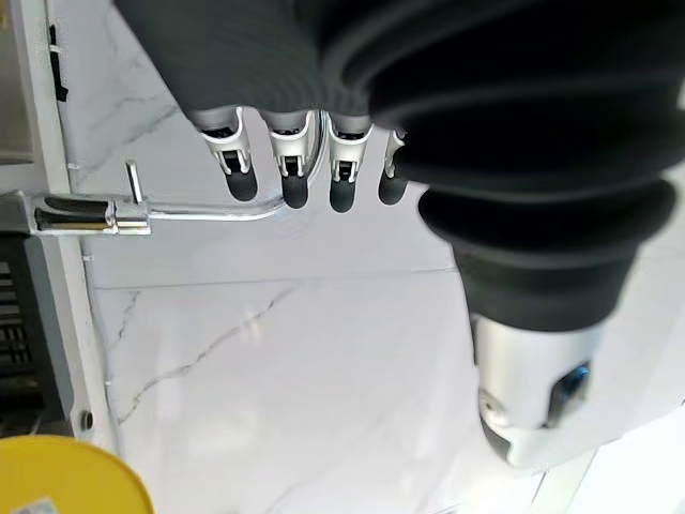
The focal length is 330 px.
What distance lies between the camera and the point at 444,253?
2.335 ft

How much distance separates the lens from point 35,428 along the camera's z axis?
0.333 m

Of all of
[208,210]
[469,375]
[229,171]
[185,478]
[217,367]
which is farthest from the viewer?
[469,375]

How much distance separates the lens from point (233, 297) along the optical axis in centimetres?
55.9

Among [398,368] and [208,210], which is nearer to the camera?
[208,210]

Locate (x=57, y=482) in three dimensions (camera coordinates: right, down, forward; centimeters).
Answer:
(-24.4, 17.4, 27.4)

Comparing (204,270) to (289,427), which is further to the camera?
(289,427)

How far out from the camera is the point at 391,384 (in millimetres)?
787

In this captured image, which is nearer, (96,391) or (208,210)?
(208,210)

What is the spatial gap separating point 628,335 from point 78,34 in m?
1.485

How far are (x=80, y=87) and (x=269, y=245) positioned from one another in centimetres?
30.1

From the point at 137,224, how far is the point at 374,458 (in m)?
0.790

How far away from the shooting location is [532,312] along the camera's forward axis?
0.065 meters

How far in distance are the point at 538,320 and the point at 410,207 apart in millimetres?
593

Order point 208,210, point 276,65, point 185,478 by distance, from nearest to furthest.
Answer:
point 276,65 → point 208,210 → point 185,478

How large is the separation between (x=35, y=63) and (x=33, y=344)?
27.8 centimetres

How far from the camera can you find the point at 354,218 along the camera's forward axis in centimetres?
59.9

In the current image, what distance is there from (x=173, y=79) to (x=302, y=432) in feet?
2.500

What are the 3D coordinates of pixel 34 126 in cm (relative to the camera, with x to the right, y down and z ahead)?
(-30.5, -14.5, 32.0)

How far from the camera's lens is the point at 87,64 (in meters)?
0.388

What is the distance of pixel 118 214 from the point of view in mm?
336

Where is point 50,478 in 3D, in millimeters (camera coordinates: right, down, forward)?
(-249, 170, 274)

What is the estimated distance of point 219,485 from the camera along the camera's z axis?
686 mm
